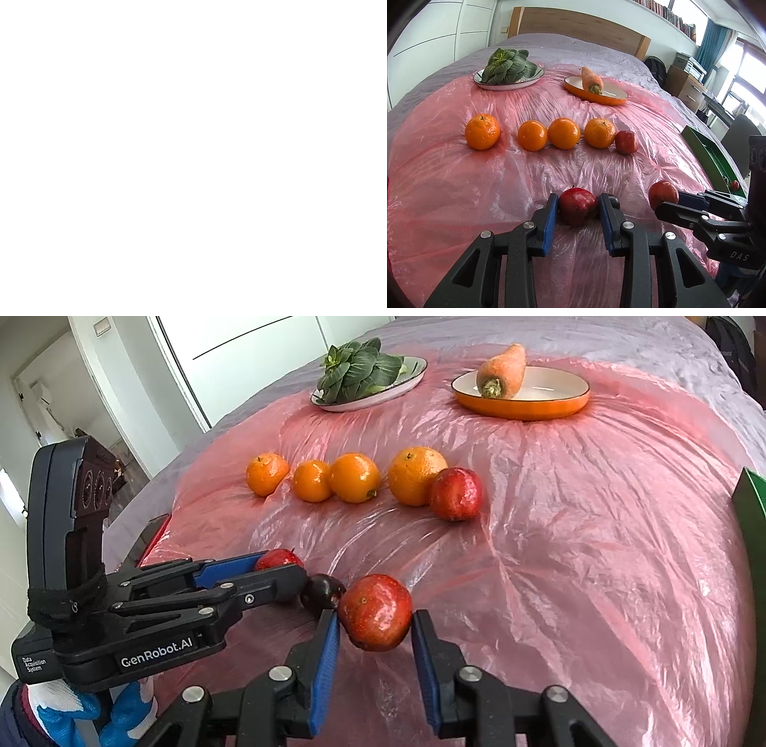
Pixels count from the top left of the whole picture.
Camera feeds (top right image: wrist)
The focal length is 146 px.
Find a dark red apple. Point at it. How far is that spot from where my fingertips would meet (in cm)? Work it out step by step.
Where the fingertips would meet: pixel (576, 198), depth ≈ 13.1 cm
Dark red apple: pixel (577, 208), depth ≈ 10.6 cm
Ahead = object depth - fingertip depth = 10.6 - 13.1 = -2.5 cm
Right of the fingertips ≈ 0.0 cm
Down from the fingertips ≈ 0.1 cm
Straight-line distance = √(ahead² + right² + down²) = √((-2.5)² + 0.0² + 0.1²) = 2.5 cm
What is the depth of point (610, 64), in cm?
81.0
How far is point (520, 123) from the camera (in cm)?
18.0
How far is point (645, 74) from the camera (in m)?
1.020
